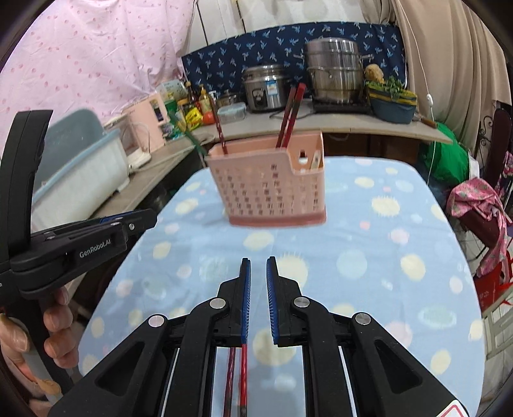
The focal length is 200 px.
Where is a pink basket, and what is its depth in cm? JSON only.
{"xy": [268, 186], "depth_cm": 30.7}
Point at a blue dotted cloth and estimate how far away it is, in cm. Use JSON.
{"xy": [385, 255], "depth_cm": 25.5}
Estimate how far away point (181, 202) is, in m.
0.502
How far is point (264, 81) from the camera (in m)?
0.814
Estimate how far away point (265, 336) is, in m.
0.215
